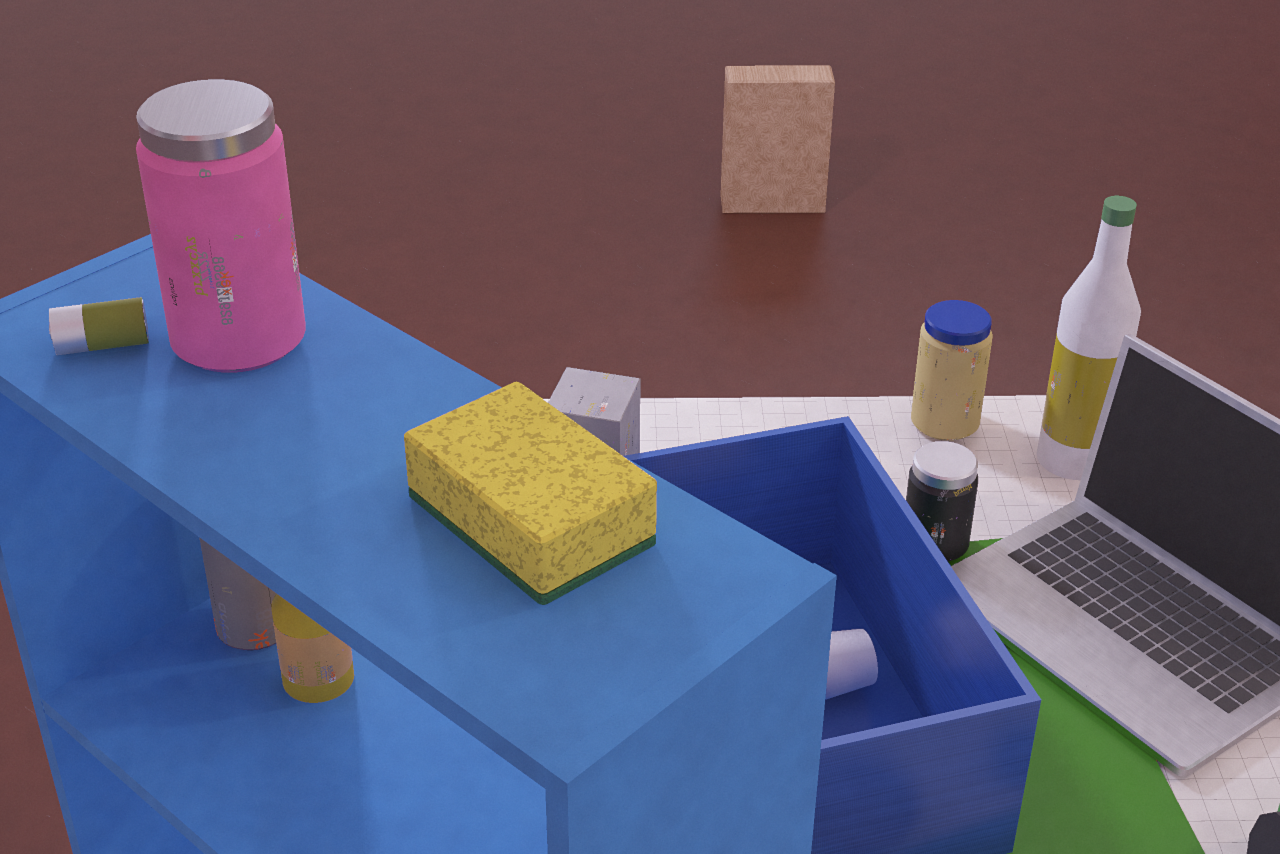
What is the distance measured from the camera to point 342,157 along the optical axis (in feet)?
13.194

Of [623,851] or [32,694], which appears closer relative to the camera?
[623,851]

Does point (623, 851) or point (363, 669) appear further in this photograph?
point (363, 669)

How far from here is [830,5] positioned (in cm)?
472.4

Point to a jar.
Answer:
(221, 224)

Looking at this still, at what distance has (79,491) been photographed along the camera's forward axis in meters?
1.133

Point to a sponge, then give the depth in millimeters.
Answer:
(531,491), 840 millimeters

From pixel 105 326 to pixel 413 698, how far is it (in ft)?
1.095

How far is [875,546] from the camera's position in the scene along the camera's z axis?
1.615 metres

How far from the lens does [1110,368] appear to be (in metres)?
1.776

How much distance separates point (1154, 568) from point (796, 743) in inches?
36.23

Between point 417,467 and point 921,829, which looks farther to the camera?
point 921,829

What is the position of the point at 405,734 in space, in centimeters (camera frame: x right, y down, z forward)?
(-15.0, 19.6, 115.5)

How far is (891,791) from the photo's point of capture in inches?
53.74

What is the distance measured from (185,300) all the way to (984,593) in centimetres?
95.0

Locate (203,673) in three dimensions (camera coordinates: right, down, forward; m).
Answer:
(-0.289, 0.163, 1.199)

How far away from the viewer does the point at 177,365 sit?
99.4 centimetres

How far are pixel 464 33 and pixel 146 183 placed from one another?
374.2cm

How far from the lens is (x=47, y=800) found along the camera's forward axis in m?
2.489
